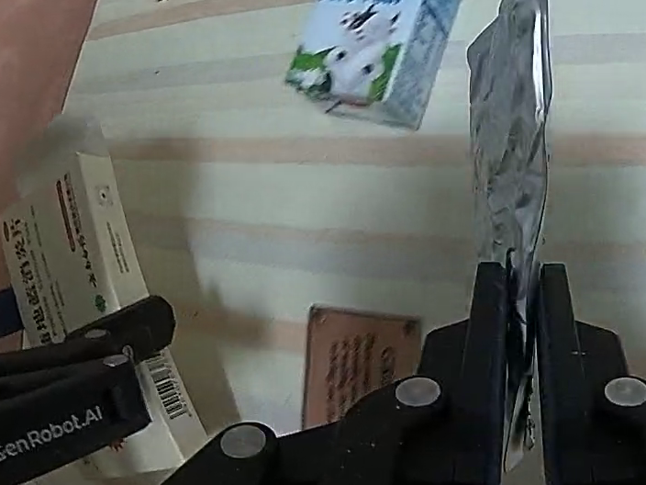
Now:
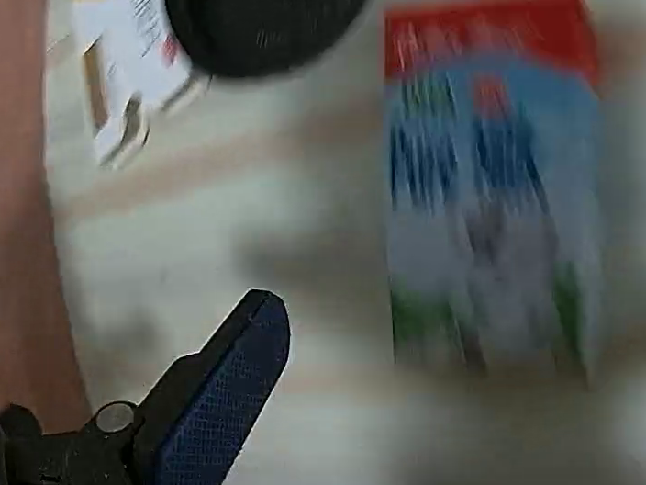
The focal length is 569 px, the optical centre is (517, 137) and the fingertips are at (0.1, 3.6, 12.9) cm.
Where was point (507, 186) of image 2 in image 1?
[381, 1]
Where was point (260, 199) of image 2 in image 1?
[250, 26]
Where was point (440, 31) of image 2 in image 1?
out of view
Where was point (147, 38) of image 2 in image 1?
out of view
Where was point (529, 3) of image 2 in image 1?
out of view
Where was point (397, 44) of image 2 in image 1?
out of view
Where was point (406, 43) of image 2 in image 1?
out of view
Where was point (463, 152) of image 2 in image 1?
out of view
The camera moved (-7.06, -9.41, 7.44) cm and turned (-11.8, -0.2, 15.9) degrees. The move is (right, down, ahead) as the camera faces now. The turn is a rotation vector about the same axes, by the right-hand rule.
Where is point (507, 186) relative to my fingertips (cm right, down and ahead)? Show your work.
In image 1: (381, 1)
Lens distortion: small
With the camera's turn undone = (381, 1) rotated by (11.8, 0.2, -15.9) degrees = (323, -83)
Disparity in y = -83 - 186 = -269 px
Pixels from centre = -83 - 137 = -220 px
Depth = (focal length × move down - pixels from centre × move ahead) / disparity = (569 × (-9.41) - (-220) × 7.44) / (-269) = (-5354.29 - (-1636.8)) / (-269) = -3717.49 / (-269) = 13.8 cm
Right of the camera = (x - centre x) × depth / focal length = (507 - 517) × 13.8 / 569 = -0.2 cm
Down from the camera = (y - centre y) × depth / focal length = (186 - 137) × 13.8 / 569 = 1.2 cm
From the fingertips = (right, down, depth) - fingertips = (-0.2, 1.2, 13.8) - (0.1, 3.6, 12.9) = (-0.3, -2.4, 0.9) cm
Would the fingertips close on that exact spot? no
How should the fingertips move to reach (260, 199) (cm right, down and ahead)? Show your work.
In image 1: (250, 26)
Lens distortion: significant, but it mostly cancels in the depth
With the camera's turn undone = (250, 26) rotated by (11.8, 0.2, -15.9) degrees = (201, -17)
Disparity in y = -17 - 199 = -216 px
Pixels from centre = -17 - 137 = -154 px
Depth = (focal length × move down - pixels from centre × move ahead) / disparity = (569 × (-9.41) - (-154) × 7.44) / (-216) = (-5354.29 - (-1145.76)) / (-216) = -4208.53 / (-216) = 19.5 cm
Right of the camera ≈ -9.5 cm
Down from the camera ≈ 2.3 cm
From the fingertips = (right, down, depth) - fingertips = (-9.5, 2.3, 19.5) - (0.1, 3.6, 12.9) = (-9.6, -1.3, 6.6) cm
Would the fingertips close on that exact spot? no
